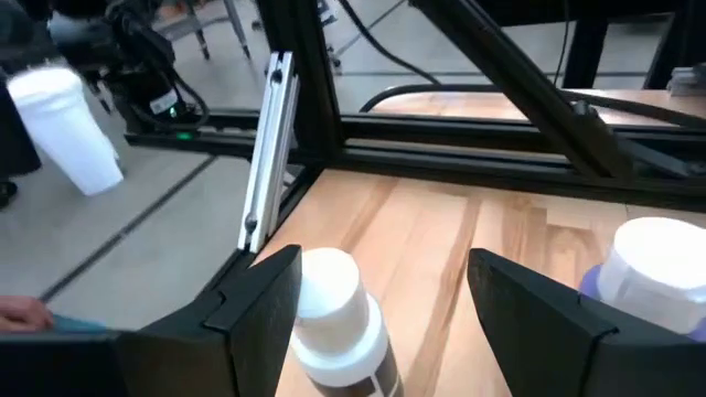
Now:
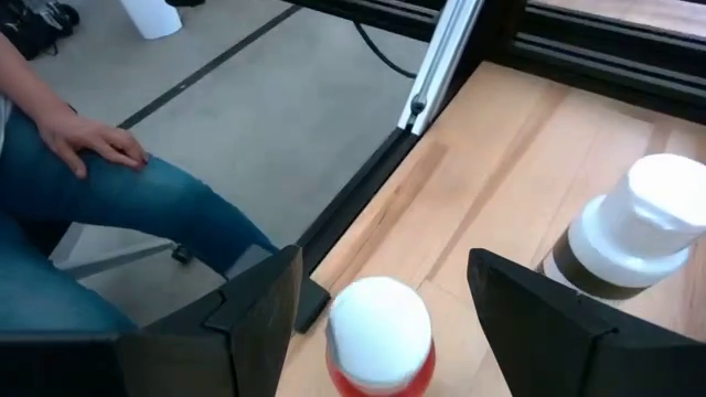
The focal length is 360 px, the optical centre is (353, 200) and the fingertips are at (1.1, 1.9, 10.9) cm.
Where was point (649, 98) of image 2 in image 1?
[459, 176]
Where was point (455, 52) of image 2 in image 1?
[273, 165]
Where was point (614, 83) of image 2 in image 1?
[433, 168]
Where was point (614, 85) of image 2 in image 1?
[433, 170]
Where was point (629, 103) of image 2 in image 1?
[445, 182]
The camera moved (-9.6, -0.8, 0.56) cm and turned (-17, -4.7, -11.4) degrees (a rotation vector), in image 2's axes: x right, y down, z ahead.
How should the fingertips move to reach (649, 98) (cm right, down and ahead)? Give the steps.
In image 1: (459, 176)
Lens distortion: small
Corrected for the turn = (459, 176) rotated by (17, 4.7, 11.4) degrees = (513, 89)
Shift in x = 513 − 649 = -136 px
Pixels from centre = 513 − 353 = 160 px
Depth = (focal length × move right − pixels from centre × move ahead) ÷ shift = (360 × (-9.6) − 160 × 0.56) ÷ (-136) = (-3456 − 89.6) ÷ (-136) = -3545.6 ÷ (-136) = 26.1 cm
Right of the camera ≈ 21.7 cm
Down from the camera ≈ -7.5 cm
Offset = (right, down, depth) − fingertips = (21.7, -7.5, 26.1) − (1.1, 1.9, 10.9) = (20.6, -9.4, 15.2) cm
Would closing now pinch that exact spot? no
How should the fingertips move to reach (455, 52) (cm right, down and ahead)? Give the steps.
In image 1: (273, 165)
Lens distortion: small
Corrected for the turn = (273, 165) rotated by (17, 4.7, 11.4) degrees = (318, 39)
Shift in x = 318 − 455 = -137 px
Pixels from centre = 318 − 353 = -35 px
Depth = (focal length × move right − pixels from centre × move ahead) ÷ shift = (360 × (-9.6) − (-35) × 0.56) ÷ (-137) = (-3456 − (-19.6)) ÷ (-137) = -3436.4 ÷ (-137) = 25.1 cm
Right of the camera = (x − centre x) × depth ÷ focal length = (455 − 353) × 25.1 ÷ 360 = 7.1 cm
Down from the camera = (y − centre y) × depth ÷ focal length = (52 − 200) × 25.1 ÷ 360 = -10.3 cm
Offset = (right, down, depth) − fingertips = (7.1, -10.3, 25.1) − (1.1, 1.9, 10.9) = (6.0, -12.2, 14.2) cm
Would closing now pinch that exact spot? no
